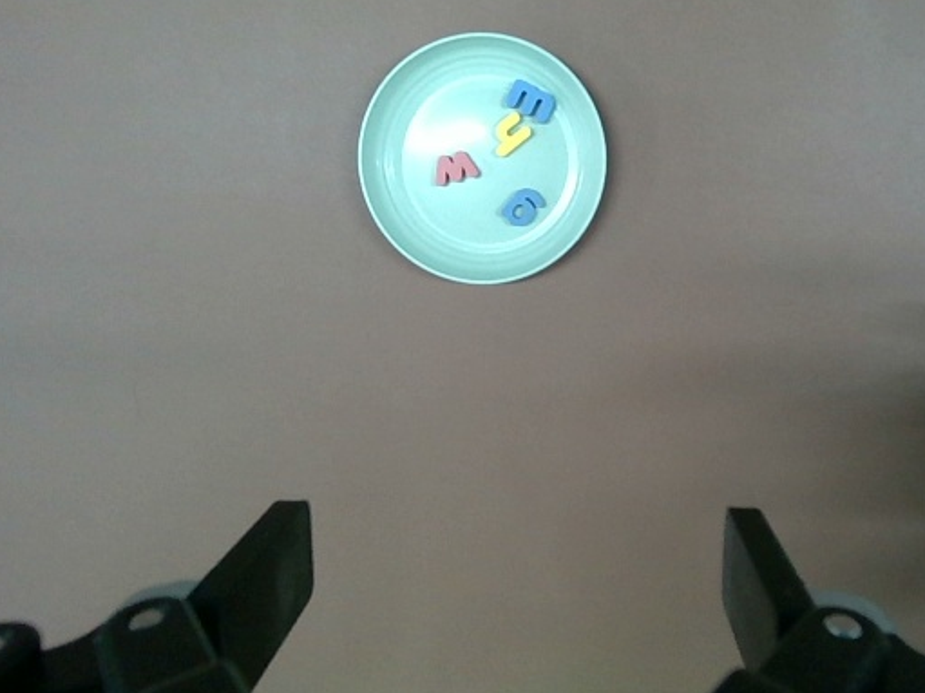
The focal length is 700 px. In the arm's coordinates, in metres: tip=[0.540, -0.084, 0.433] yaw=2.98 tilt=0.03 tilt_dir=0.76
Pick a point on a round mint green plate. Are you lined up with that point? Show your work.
Round mint green plate: at (478, 214)
Going straight down, the gripper lands at: (559, 294)
Offset right in the image ≈ -0.067 m
Offset up in the image ≈ 0.070 m
Image right, in the arm's axes = (cos(yaw), sin(yaw)) = (cos(2.98), sin(2.98)) = (-0.987, 0.161)
Image up, in the arm's axes = (-sin(yaw), cos(yaw)) = (-0.161, -0.987)
Move = offset right · image right + offset up · image up = -0.067 · (-0.987, 0.161) + 0.070 · (-0.161, -0.987) = (0.055, -0.080) m
Target = tip + move = (0.540, -0.084) + (0.055, -0.080) = (0.595, -0.164) m
Distance to move = √(0.055² + (-0.080)²) = 0.097 m
Lined up (within 0.02 m)? 0.097 ≥ 0.02, so no
